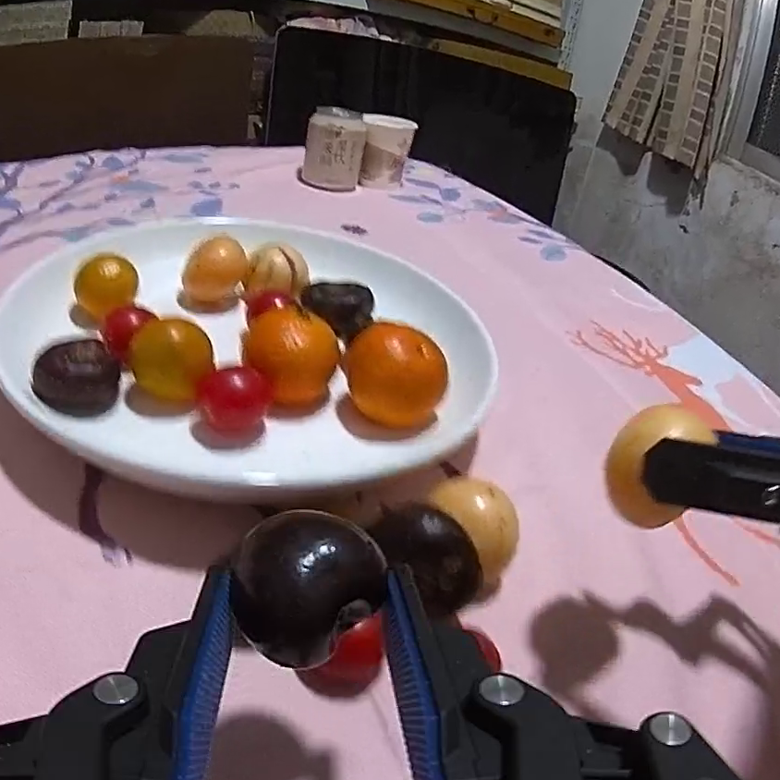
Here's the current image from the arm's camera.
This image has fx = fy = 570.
Query: Would you say the dark plum at (306, 570) is wider than 1 cm?
Result: yes
Query: Is the red tomato at (234, 399)'s width under 2 cm?
Result: no
Query: I'm trying to figure out if the paper cup at (388, 137) or the white plate is closer to the camera. Which?
Result: white plate
Query: Hey, which is nearer the camera, the dark plum at (306, 570) or the red tomato at (234, 399)?
Result: dark plum
